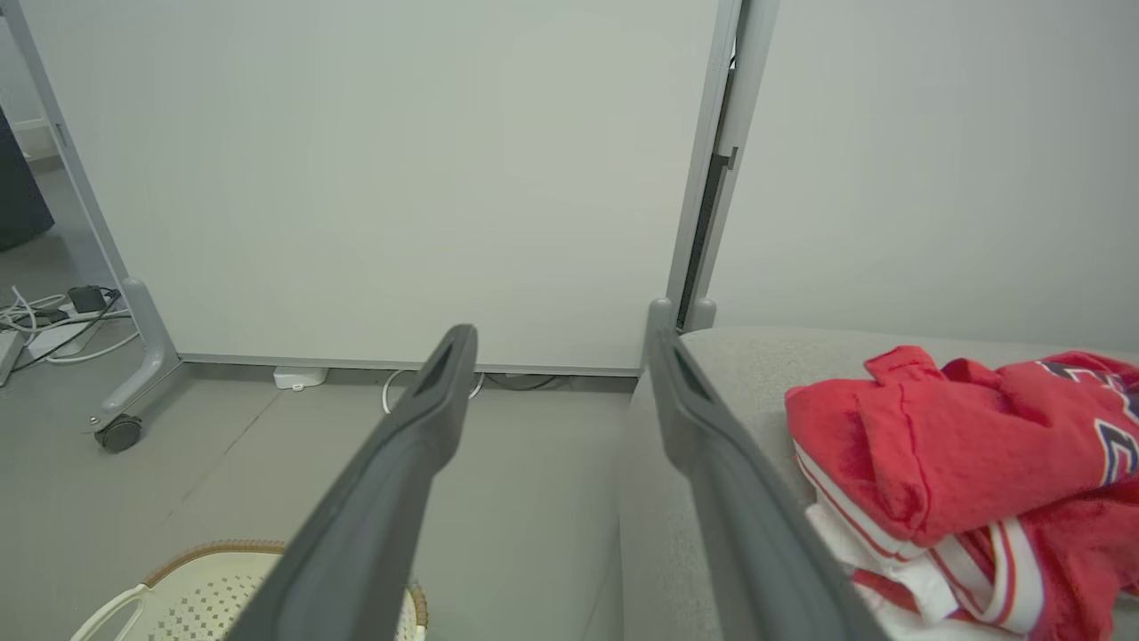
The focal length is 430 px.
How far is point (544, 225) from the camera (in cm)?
70.3
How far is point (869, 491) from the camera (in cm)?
22.2
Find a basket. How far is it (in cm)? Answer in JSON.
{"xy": [191, 595], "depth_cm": 43.1}
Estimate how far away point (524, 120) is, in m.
0.62
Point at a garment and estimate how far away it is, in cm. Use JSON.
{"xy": [971, 459], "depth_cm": 19.8}
